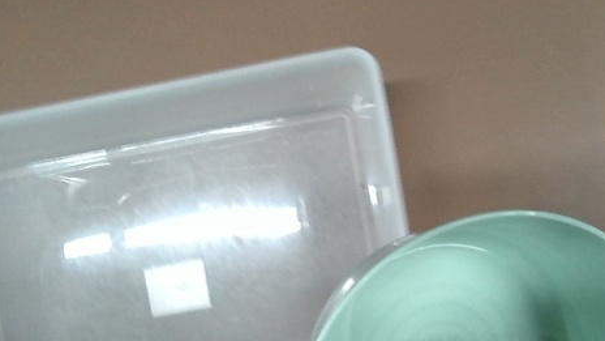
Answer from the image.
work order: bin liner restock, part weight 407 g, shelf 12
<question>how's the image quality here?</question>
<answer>it's a bit soft and blurry, with bright glare reflecting off the clear plastic.</answer>
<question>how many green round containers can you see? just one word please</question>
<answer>one</answer>
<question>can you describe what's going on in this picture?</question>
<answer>a clear plastic tray or bin with a small white square in it sits on a plain brown surface. a round, pale green container, maybe a bowl or cup, pokes in at the bottom right corner. nothing seems to be moving or being held.</answer>
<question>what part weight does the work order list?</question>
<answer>the work order lists a part weight of 407 g.</answer>
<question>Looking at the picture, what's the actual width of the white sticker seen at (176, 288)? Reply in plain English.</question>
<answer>The breadth of the white sticker seen at (176, 288) is about 4.4 cm.</answer>
